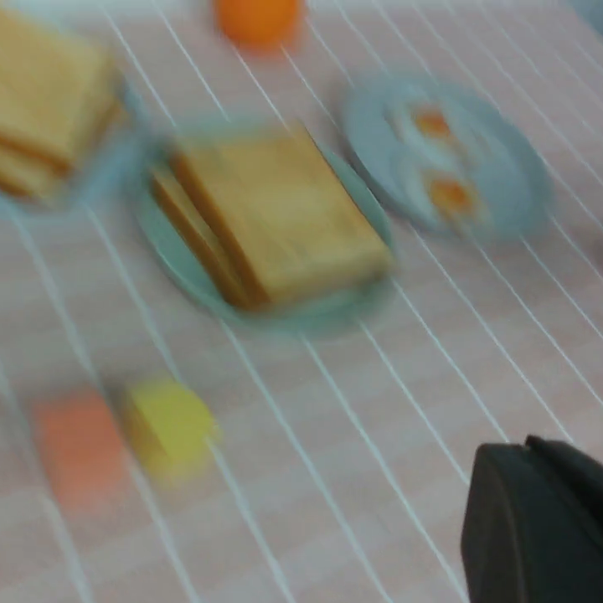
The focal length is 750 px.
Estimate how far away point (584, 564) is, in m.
0.088
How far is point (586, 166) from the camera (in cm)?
74.5
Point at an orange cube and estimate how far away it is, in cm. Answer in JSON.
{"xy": [77, 434], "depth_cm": 36.2}
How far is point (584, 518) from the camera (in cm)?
9.6
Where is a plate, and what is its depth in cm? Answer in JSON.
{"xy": [497, 162], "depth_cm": 68.6}
